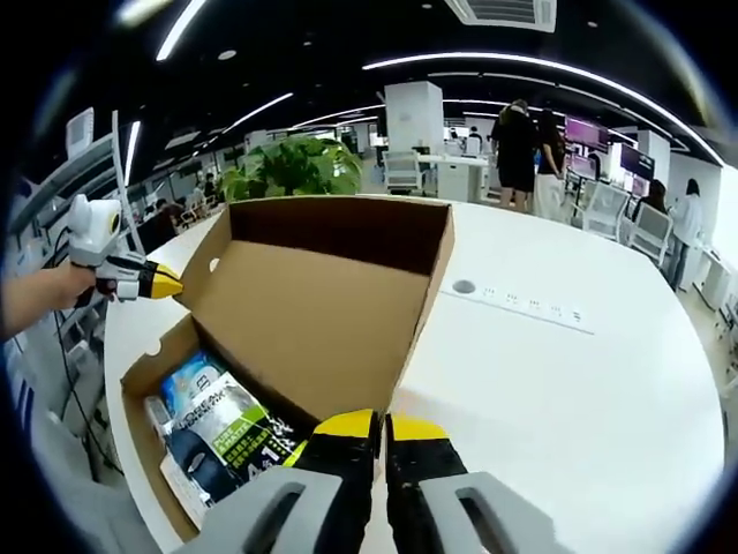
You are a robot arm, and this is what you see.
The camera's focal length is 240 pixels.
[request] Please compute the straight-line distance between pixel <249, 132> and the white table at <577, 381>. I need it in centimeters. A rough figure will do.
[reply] Approx. 731 centimeters
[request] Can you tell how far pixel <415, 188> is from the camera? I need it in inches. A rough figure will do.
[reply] Approx. 114 inches
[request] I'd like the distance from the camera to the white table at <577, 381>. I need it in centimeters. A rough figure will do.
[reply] Approx. 22 centimeters
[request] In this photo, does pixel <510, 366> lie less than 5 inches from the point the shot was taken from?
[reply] No
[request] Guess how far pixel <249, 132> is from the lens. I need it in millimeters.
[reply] Approx. 4683 millimeters
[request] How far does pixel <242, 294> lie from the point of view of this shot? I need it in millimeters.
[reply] Approx. 228 millimeters
